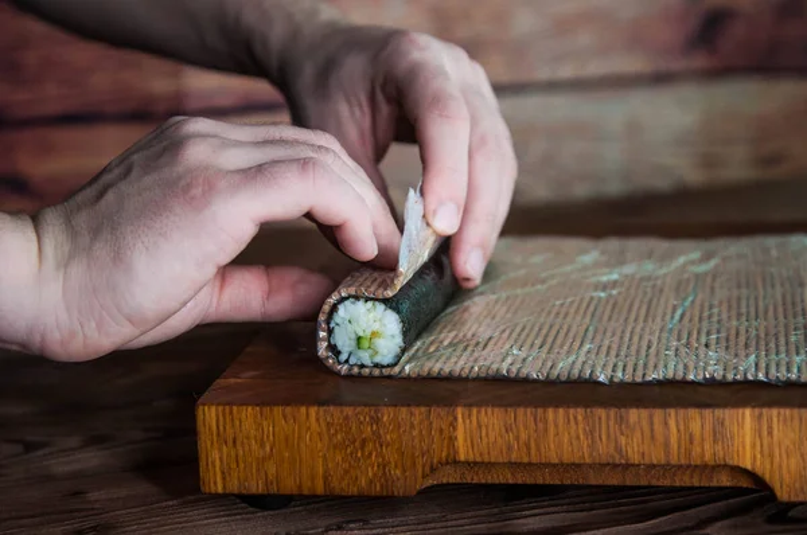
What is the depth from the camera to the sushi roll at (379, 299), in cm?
64.4
